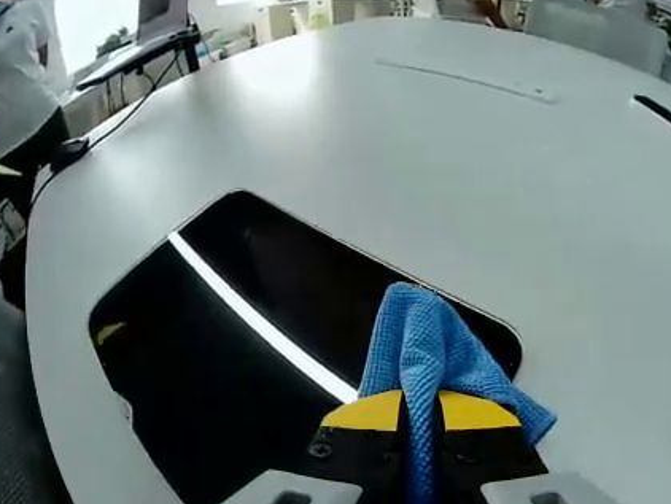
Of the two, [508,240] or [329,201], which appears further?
[329,201]

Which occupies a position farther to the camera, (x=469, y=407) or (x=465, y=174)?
(x=465, y=174)

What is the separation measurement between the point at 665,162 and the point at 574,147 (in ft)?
0.411

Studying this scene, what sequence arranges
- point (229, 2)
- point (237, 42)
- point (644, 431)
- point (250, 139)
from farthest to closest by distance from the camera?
point (237, 42) → point (229, 2) → point (250, 139) → point (644, 431)

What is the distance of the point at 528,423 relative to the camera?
0.093m

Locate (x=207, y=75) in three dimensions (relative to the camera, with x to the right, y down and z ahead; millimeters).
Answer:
(-293, -369, 611)

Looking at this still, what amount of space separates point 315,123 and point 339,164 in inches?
3.68

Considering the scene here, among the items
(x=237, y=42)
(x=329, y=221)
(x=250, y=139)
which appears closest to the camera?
(x=329, y=221)

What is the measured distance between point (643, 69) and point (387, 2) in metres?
3.858

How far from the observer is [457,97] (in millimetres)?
337

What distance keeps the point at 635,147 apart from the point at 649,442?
1.041ft

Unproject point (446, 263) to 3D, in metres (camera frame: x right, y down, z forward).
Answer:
(0.060, 0.006, 0.173)

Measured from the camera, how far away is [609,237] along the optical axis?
162 mm

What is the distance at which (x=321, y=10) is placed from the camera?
10.750 ft

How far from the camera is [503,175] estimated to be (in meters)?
0.221

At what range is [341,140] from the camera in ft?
0.937

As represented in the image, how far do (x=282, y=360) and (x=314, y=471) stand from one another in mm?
81

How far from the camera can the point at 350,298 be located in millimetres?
165

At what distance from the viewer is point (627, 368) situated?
0.349 feet

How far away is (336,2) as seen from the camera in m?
3.115

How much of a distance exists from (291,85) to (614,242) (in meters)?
0.438

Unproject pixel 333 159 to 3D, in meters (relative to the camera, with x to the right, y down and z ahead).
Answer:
(-0.003, -0.075, 0.264)
